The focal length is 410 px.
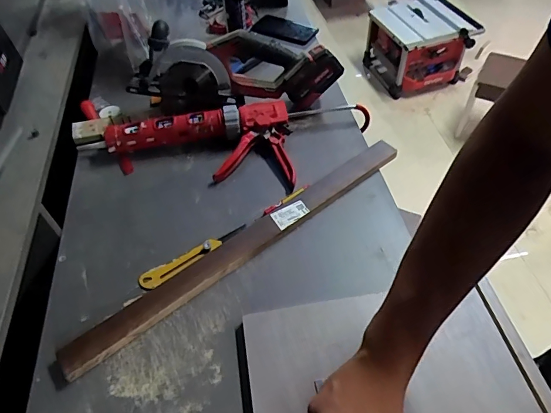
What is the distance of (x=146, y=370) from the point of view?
536 mm

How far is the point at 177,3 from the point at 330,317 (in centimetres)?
80.7

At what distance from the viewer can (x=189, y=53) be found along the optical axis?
77.7 cm

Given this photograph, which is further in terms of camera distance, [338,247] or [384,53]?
[384,53]

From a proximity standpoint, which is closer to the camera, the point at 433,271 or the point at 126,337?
the point at 433,271

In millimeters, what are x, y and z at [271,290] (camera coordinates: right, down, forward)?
(-6, 125, 608)

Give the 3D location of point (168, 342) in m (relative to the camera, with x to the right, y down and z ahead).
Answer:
(-0.148, 0.188, 0.560)

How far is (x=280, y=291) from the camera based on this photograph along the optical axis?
60.4cm

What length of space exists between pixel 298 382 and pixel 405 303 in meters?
0.191

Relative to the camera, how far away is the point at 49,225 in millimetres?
652

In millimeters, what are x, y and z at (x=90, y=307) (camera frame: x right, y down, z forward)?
(-272, 148, 594)

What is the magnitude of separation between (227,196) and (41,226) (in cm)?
30.3

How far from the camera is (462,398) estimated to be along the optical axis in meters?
0.511

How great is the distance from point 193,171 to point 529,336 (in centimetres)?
137.2

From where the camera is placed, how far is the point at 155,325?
57.4 cm

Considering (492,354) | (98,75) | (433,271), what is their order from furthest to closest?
(98,75) → (492,354) → (433,271)

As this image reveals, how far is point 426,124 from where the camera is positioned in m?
2.118

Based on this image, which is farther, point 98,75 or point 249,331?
point 98,75

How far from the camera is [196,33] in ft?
3.612

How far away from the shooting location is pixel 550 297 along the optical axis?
147.8 cm

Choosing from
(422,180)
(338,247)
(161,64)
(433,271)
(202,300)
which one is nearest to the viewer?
(433,271)

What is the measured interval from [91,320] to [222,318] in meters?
0.192

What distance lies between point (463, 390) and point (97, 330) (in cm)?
48.5
